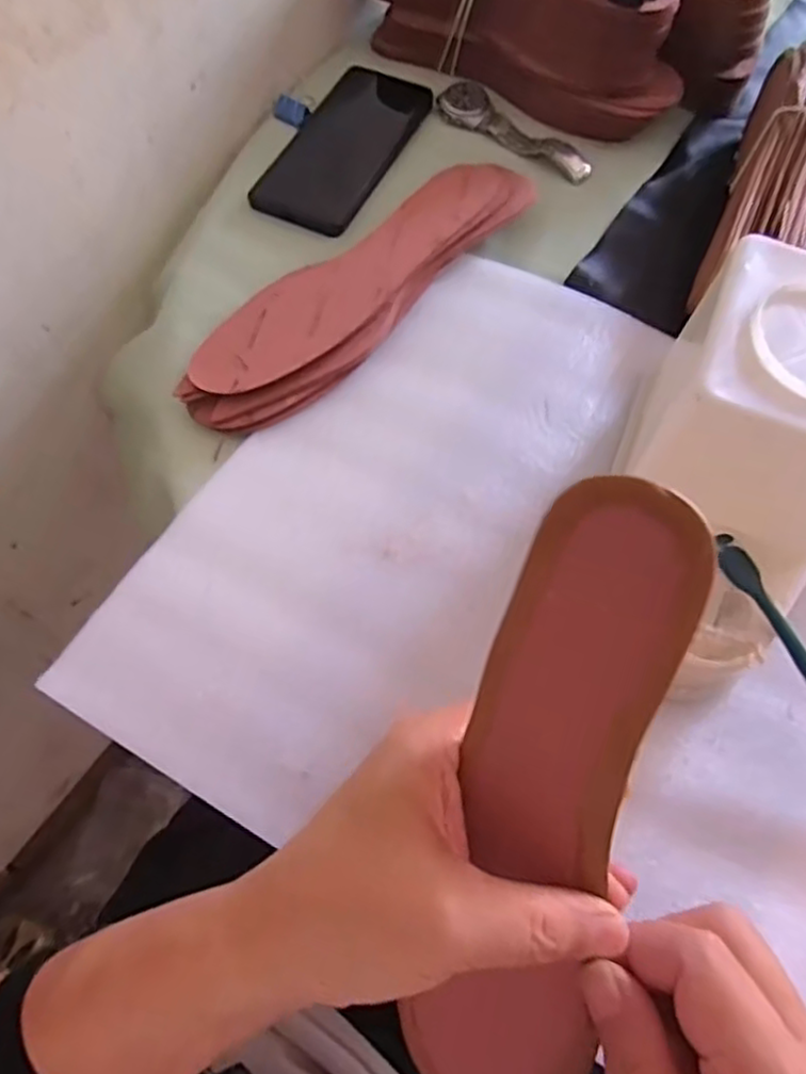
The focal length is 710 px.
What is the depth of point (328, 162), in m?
0.54
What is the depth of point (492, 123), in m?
0.54
